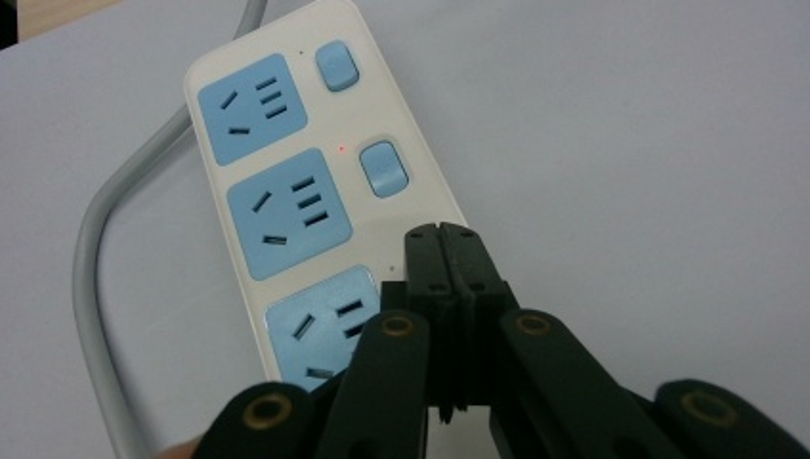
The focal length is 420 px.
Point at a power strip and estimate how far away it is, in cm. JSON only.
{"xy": [325, 174], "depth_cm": 13.1}
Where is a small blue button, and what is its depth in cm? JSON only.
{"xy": [386, 176], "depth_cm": 12.8}
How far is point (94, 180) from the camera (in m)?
0.183
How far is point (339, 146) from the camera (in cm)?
13.3
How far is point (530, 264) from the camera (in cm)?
14.2
